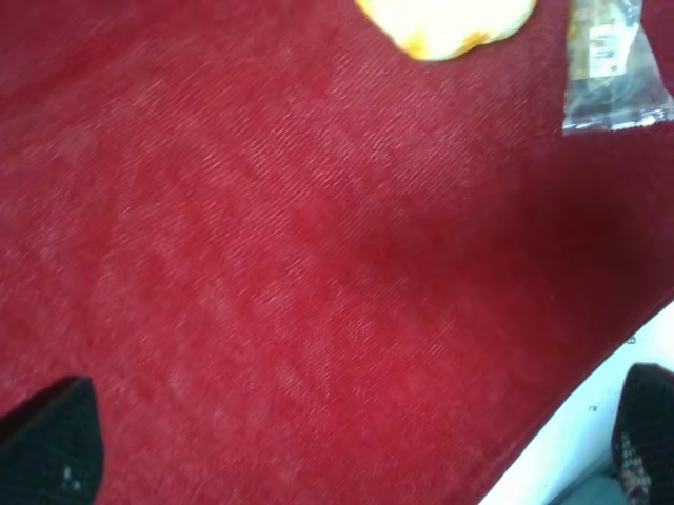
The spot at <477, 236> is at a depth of 14 in.
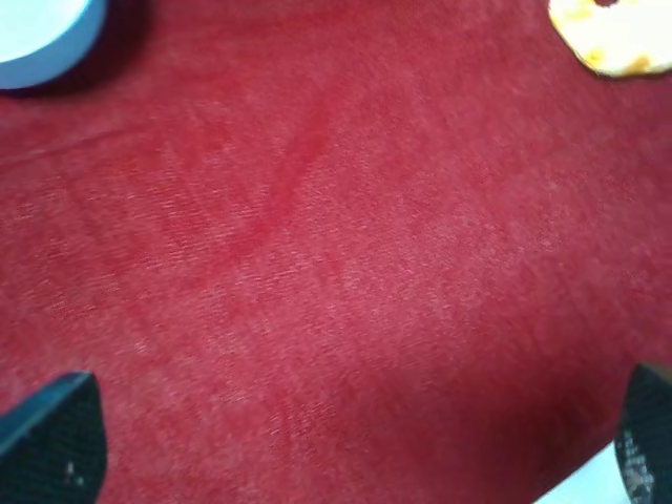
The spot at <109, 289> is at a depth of 14 in.
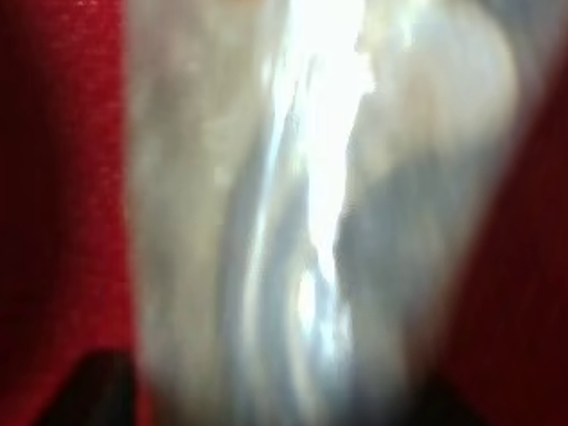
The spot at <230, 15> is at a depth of 4 in.
